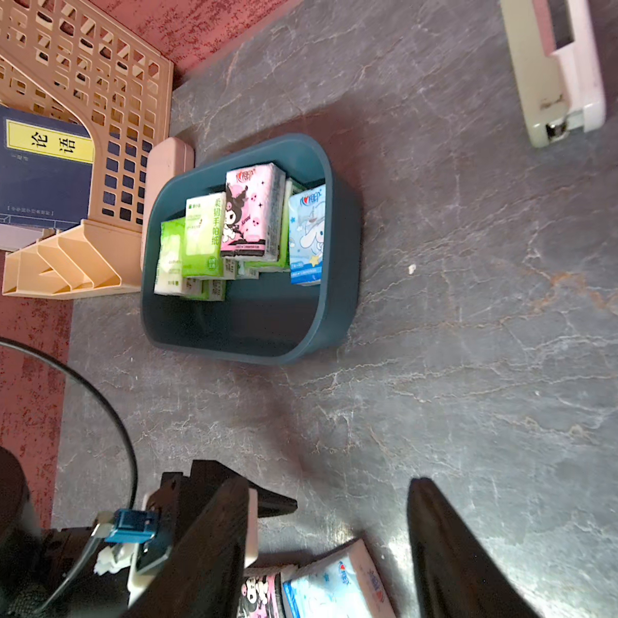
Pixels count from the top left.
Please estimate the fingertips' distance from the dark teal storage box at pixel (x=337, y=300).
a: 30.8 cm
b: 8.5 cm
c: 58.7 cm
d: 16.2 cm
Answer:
d: 16.2 cm
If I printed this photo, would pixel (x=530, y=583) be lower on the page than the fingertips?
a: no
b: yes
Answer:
b: yes
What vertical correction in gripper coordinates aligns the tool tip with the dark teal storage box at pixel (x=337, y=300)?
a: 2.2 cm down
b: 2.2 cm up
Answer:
a: 2.2 cm down
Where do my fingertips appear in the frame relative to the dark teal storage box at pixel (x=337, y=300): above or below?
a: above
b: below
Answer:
b: below
